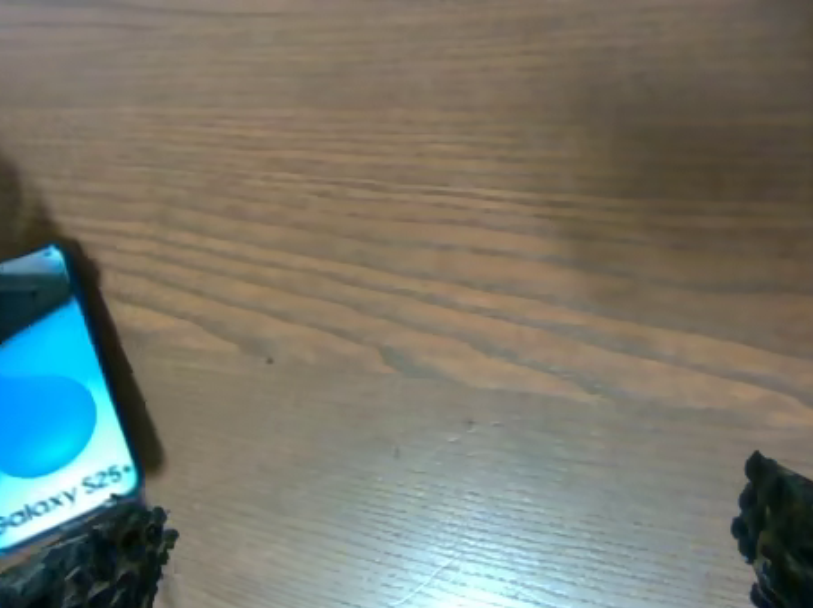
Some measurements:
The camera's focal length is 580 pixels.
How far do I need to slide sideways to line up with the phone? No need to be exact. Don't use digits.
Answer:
twenty centimetres left
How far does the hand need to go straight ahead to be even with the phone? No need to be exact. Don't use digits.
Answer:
seventeen centimetres
